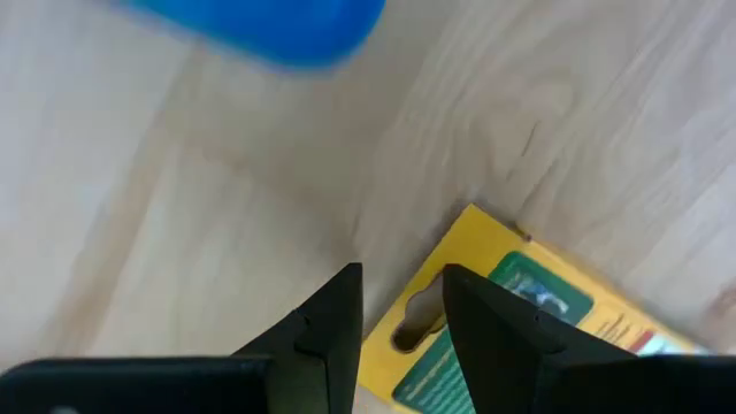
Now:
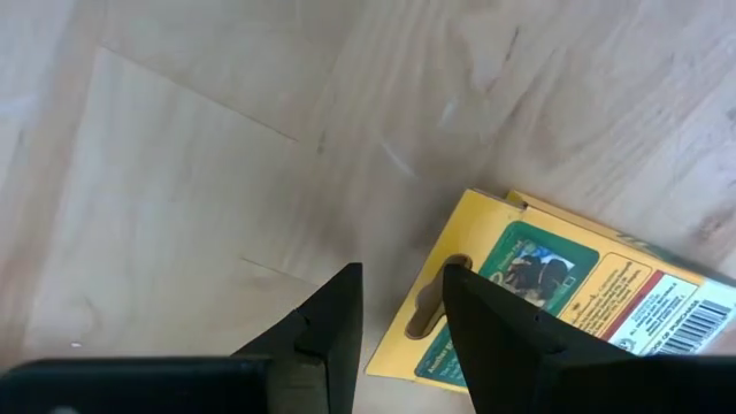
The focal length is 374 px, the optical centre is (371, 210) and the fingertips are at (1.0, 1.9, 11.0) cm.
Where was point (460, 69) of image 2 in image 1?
[483, 157]
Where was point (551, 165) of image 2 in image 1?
[568, 241]
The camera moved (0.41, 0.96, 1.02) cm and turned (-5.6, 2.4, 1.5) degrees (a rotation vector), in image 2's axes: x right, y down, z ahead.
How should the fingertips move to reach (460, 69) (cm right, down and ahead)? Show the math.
In image 1: (483, 157)
Lens distortion: small
Without the rotation = (483, 157) rotated by (5.6, -2.4, -1.5) degrees = (466, 117)
Disparity in y = 117 − 69 = 48 px
Pixels from centre = 117 − 210 = -93 px
Depth = (focal length × move down − pixels from centre × move ahead) ÷ disparity = (374 × 0.96 − (-93) × 1.02) ÷ 48 = (359.04 − (-94.86)) ÷ 48 = 453.9 ÷ 48 = 9.5 cm
Right of the camera = (x − centre x) × depth ÷ focal length = (460 − 371) × 9.5 ÷ 374 = 2.3 cm
Down from the camera = (y − centre y) × depth ÷ focal length = (69 − 210) × 9.5 ÷ 374 = -3.6 cm
From the fingertips = (right, down, depth) − fingertips = (2.3, -3.6, 9.5) − (1.0, 1.9, 11.0) = (1.3, -5.5, -1.5) cm
Between the fingers? no
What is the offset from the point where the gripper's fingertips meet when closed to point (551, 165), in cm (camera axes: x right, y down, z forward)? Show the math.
In image 1: (568, 241)
Lens distortion: small
Without the rotation = (568, 241) rotated by (5.6, -2.4, -1.5) degrees = (548, 199)
Disparity in y = 199 − 165 = 34 px
Pixels from centre = 199 − 210 = -11 px
Depth = (focal length × move down − pixels from centre × move ahead) ÷ disparity = (374 × 0.96 − (-11) × 1.02) ÷ 34 = (359.04 − (-11.22)) ÷ 34 = 370.26 ÷ 34 = 10.9 cm
Right of the camera = (x − centre x) × depth ÷ focal length = (551 − 371) × 10.9 ÷ 374 = 5.2 cm
Down from the camera = (y − centre y) × depth ÷ focal length = (165 − 210) × 10.9 ÷ 374 = -1.3 cm
From the fingertips = (right, down, depth) − fingertips = (5.2, -1.3, 10.9) − (1.0, 1.9, 11.0) = (4.2, -3.2, -0.1) cm
Between the fingers? no
